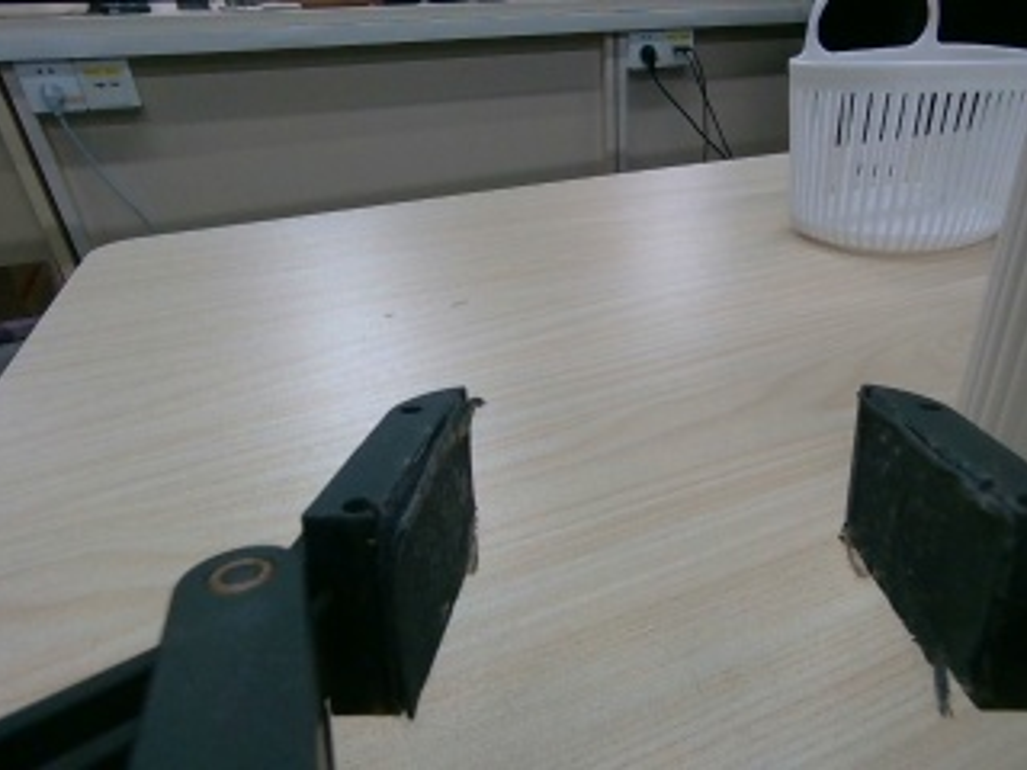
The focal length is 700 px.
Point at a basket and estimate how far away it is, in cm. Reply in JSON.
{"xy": [909, 113], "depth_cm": 35.0}
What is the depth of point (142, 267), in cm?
40.9
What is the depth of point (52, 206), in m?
1.303
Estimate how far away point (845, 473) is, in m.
0.224
